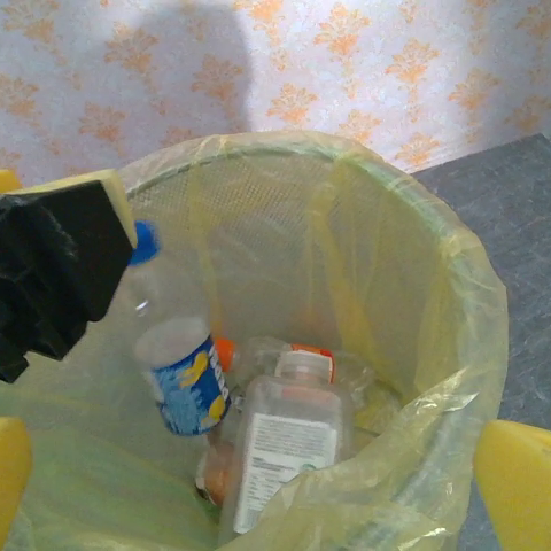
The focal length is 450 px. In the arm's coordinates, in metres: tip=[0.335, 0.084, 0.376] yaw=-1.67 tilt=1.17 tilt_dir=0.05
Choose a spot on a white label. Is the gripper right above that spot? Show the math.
White label: pixel (287, 449)
Going straight down, the gripper lands at: (335, 521)
Offset right in the picture ~ -0.056 m
Offset up in the picture ~ 0.077 m
Picture right, in the arm's axes = (cos(yaw), sin(yaw)) = (cos(-1.67), sin(-1.67)) = (-0.099, -0.995)
Picture up, in the arm's axes = (-sin(yaw), cos(yaw)) = (0.995, -0.099)
Move = offset right * picture right + offset up * picture up = -0.056 * (-0.099, -0.995) + 0.077 * (0.995, -0.099) = (0.082, 0.048) m
Goal = tip + move = (0.335, 0.084) + (0.082, 0.048) = (0.417, 0.132) m
Length of the move = sqrt(0.082**2 + 0.048**2) = 0.095 m
Lined up (within 0.02 m)? 0.095 >= 0.02, so no
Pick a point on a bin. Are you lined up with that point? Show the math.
Bin: pixel (454, 254)
Going straight down, the gripper lands at: (335, 521)
Offset right in the picture ~ 0.067 m
Offset up in the picture ~ 0.100 m
Picture right, in the arm's axes = (cos(yaw), sin(yaw)) = (cos(-1.67), sin(-1.67)) = (-0.099, -0.995)
Picture up, in the arm's axes = (-sin(yaw), cos(yaw)) = (0.995, -0.099)
Move = offset right * picture right + offset up * picture up = 0.067 * (-0.099, -0.995) + 0.100 * (0.995, -0.099) = (0.093, -0.077) m
Goal = tip + move = (0.335, 0.084) + (0.093, -0.077) = (0.428, 0.007) m
Length of the move = sqrt(0.093**2 + (-0.077)**2) = 0.121 m
Lined up (within 0.02 m)? 0.121 >= 0.02, so no
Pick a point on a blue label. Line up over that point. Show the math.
Blue label: pixel (184, 372)
Going straight down, the gripper lands at: (335, 521)
Offset right in the picture ~ -0.113 m
Offset up in the picture ~ 0.118 m
Picture right, in the arm's axes = (cos(yaw), sin(yaw)) = (cos(-1.67), sin(-1.67)) = (-0.099, -0.995)
Picture up, in the arm's axes = (-sin(yaw), cos(yaw)) = (0.995, -0.099)
Move = offset right * picture right + offset up * picture up = -0.113 * (-0.099, -0.995) + 0.118 * (0.995, -0.099) = (0.129, 0.101) m
Goal = tip + move = (0.335, 0.084) + (0.129, 0.101) = (0.464, 0.185) m
Length of the move = sqrt(0.129**2 + 0.101**2) = 0.164 m
Lined up before moving (within 0.02 m)? 0.164 >= 0.02, so no
